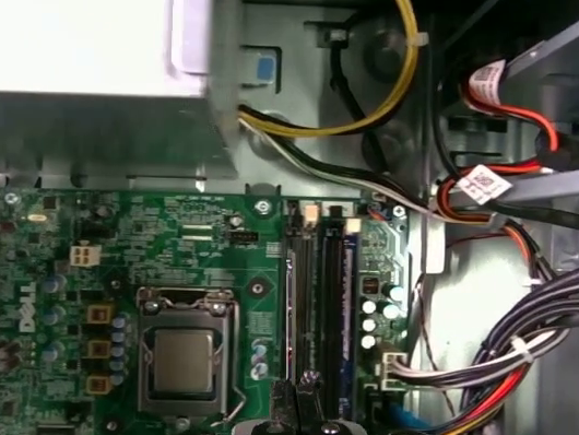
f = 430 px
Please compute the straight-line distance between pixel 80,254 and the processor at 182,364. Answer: Approx. 0.078 m
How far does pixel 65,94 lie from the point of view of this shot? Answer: Approx. 0.088 m
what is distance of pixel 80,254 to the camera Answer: Approx. 0.218 m
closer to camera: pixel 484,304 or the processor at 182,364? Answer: The processor at 182,364
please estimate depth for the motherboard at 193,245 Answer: Approx. 0.227 m
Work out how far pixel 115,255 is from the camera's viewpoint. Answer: Approx. 0.223 m
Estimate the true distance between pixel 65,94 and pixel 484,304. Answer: Approx. 0.242 m
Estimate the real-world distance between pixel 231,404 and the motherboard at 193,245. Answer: Approx. 0.086 m
